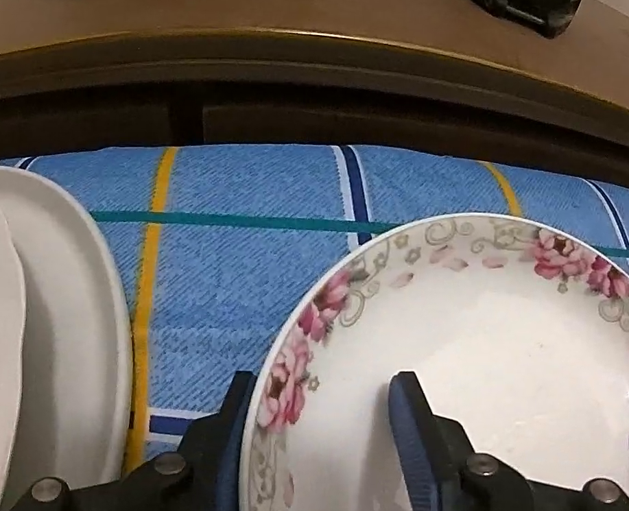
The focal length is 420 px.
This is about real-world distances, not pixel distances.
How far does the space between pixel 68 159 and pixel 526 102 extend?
0.778 feet

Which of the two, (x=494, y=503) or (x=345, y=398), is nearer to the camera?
(x=494, y=503)

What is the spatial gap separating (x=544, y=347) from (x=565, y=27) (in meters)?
0.27

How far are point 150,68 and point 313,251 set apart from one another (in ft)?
0.39

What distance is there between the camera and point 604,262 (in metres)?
0.14

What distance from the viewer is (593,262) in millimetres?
138

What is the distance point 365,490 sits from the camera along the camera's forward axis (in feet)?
0.34

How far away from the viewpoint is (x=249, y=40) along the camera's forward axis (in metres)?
0.17

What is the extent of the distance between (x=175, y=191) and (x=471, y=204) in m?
0.13

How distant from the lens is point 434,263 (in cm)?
13.9

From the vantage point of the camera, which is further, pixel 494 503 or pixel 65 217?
pixel 65 217

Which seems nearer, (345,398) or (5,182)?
(345,398)

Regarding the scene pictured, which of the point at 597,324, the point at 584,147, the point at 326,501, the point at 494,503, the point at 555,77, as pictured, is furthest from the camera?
the point at 584,147

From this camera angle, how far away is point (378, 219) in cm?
16.8

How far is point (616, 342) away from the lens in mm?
136

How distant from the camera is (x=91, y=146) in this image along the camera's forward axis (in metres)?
0.20

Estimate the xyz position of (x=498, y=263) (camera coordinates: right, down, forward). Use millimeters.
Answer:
(68, 3, 145)

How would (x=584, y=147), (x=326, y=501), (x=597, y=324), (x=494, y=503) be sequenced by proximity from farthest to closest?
1. (x=584, y=147)
2. (x=597, y=324)
3. (x=326, y=501)
4. (x=494, y=503)

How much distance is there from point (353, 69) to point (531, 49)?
126 millimetres

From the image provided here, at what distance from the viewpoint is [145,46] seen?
0.17 m

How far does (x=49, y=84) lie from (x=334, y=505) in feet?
0.72

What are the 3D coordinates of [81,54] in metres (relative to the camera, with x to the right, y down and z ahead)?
(-0.111, -0.097, 0.162)

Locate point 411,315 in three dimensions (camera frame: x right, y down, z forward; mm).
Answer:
(32, 20, 134)
